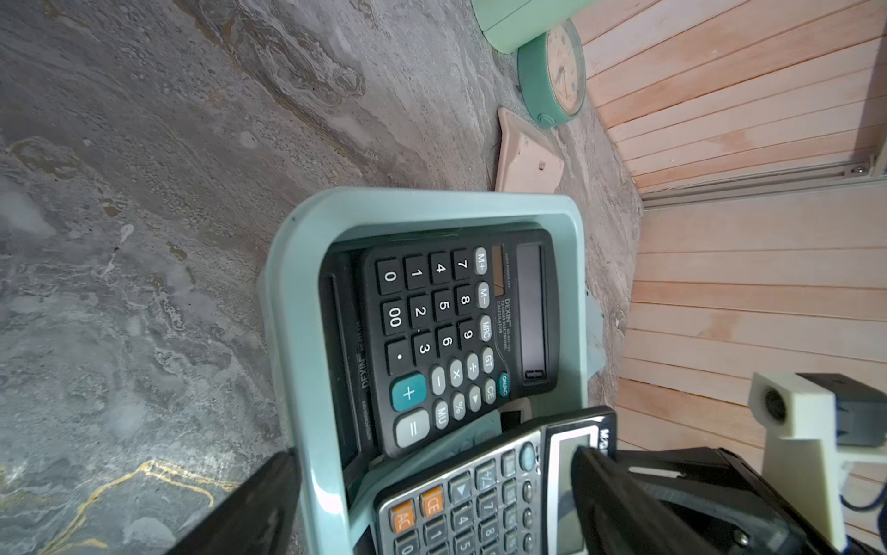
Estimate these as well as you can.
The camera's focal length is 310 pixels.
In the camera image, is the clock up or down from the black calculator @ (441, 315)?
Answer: up
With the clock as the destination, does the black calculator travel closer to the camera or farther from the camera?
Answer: farther
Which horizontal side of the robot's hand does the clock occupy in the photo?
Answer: right
